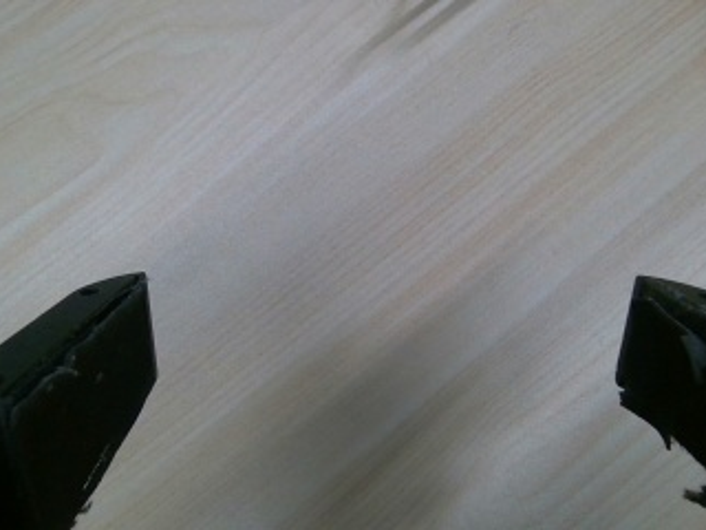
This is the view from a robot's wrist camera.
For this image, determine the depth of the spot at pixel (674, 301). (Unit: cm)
about 7.8cm

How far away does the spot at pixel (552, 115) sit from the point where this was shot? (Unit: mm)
about 156mm

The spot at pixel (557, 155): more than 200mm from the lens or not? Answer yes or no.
no

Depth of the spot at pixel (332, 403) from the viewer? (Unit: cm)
about 14.1cm

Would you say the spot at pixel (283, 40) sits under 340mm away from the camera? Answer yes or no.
yes

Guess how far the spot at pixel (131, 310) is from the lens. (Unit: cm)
about 8.0cm

